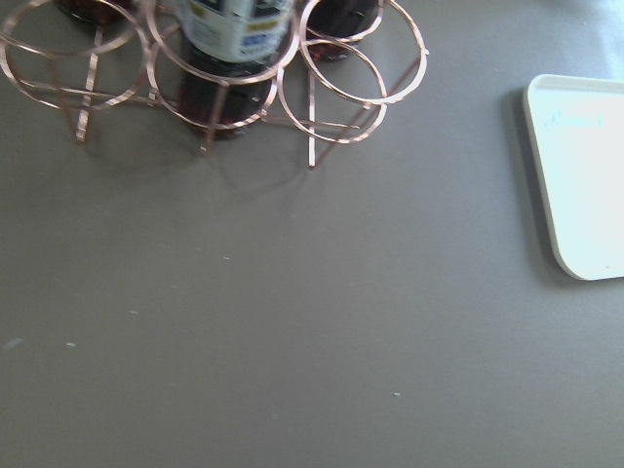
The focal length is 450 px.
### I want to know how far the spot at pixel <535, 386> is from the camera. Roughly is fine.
414 millimeters

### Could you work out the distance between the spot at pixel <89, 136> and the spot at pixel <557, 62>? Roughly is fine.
503 millimeters

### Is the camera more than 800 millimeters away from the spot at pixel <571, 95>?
No

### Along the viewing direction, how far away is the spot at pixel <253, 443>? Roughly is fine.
330 millimeters

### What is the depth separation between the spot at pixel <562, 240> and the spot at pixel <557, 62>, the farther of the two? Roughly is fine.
70 millimeters

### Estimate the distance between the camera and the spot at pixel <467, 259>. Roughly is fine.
421 millimeters

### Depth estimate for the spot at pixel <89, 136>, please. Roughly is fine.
348 millimeters

